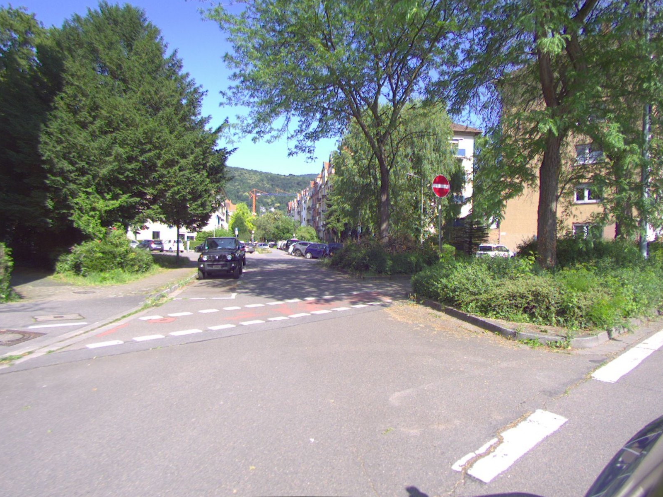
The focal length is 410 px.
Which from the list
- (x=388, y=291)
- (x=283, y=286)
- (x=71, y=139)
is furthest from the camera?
(x=71, y=139)

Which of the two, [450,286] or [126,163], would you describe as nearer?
[450,286]

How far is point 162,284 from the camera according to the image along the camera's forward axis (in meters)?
12.6

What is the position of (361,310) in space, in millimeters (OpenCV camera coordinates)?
(635, 1283, 8863)

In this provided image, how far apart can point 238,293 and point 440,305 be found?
212 inches

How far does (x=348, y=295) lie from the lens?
11090 mm

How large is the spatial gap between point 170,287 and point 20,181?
29.9ft

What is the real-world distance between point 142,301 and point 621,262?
12.0 metres

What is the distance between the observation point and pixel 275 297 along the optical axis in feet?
35.2

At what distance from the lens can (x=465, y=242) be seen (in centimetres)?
4792

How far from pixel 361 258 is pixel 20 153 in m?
13.1

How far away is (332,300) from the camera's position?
1022cm

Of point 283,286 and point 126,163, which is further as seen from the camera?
point 126,163

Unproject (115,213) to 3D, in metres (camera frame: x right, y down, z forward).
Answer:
(-8.85, -1.35, 16.30)

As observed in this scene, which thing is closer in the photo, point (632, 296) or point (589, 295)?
point (589, 295)

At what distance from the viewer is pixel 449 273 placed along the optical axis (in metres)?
9.53

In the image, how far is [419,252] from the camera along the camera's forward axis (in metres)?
17.9

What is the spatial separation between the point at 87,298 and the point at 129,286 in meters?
2.74

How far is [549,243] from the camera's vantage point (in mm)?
11304

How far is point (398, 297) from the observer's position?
10.7 m

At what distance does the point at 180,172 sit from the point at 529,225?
2808 cm

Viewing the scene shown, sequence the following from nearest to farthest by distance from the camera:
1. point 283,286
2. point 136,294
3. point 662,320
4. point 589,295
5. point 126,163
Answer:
1. point 589,295
2. point 662,320
3. point 136,294
4. point 283,286
5. point 126,163

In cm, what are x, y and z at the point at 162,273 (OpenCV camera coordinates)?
(-685, 101, 1628)
